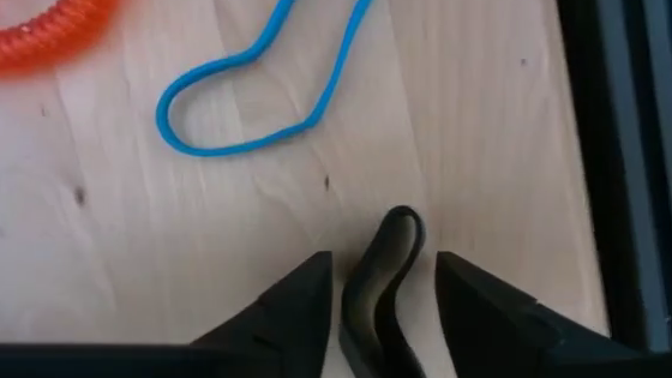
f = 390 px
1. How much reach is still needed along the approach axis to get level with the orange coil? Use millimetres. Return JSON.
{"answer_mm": 11}
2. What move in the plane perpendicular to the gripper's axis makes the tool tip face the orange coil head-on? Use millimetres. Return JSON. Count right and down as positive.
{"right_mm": -94, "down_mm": -59}
